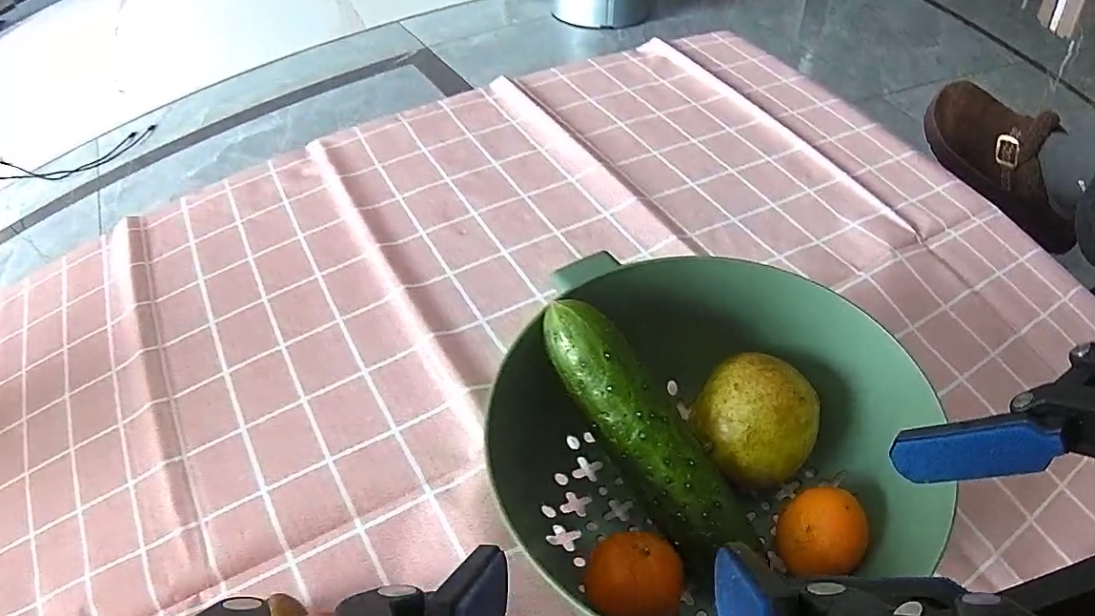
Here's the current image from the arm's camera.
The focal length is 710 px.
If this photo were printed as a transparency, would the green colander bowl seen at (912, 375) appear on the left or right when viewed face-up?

right

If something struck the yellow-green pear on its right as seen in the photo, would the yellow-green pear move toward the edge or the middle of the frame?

the middle

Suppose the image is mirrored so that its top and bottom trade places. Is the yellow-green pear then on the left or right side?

right

